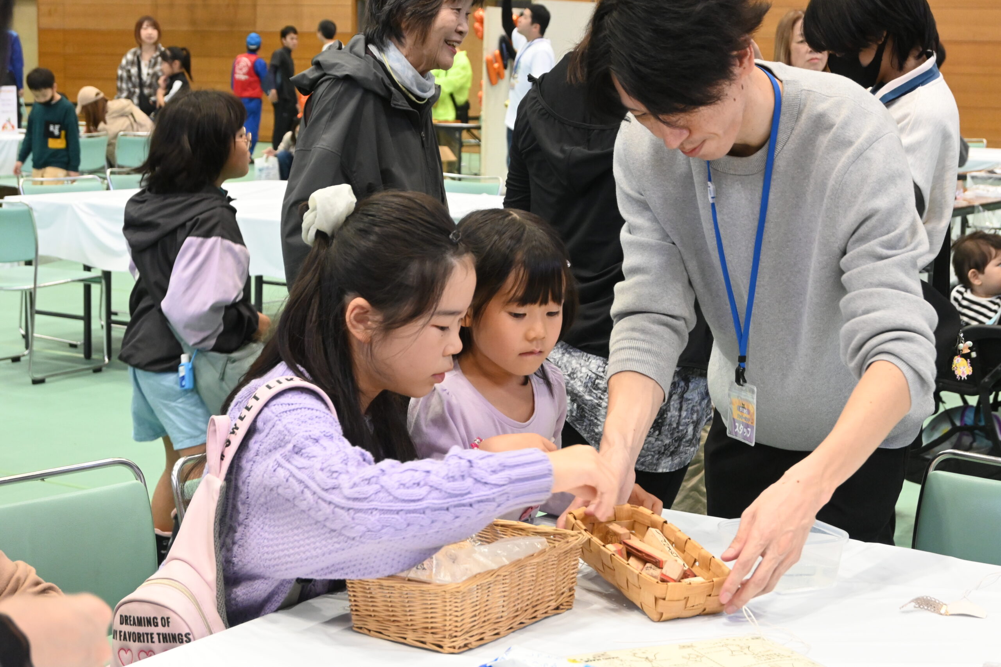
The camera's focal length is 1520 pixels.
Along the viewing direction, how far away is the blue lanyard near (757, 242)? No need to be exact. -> The blue lanyard near (757, 242) sits about 201cm away.
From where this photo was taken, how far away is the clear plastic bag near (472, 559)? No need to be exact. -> The camera is 178cm from the clear plastic bag near (472, 559).
